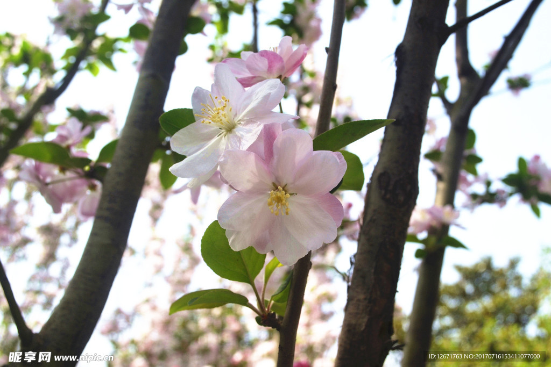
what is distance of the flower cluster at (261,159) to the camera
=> 7.1 in from the camera.
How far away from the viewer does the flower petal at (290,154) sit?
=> 7.1 in from the camera.
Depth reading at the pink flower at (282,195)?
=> Roughly 7.3 in.
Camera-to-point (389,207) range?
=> 9.2 in.
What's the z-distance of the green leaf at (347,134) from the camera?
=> Roughly 7.3 in from the viewpoint.
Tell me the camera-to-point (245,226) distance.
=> That's 7.2 in.
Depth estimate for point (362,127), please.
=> The depth is 7.3 in.
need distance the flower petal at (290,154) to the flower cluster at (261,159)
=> Approximately 0.4 in.
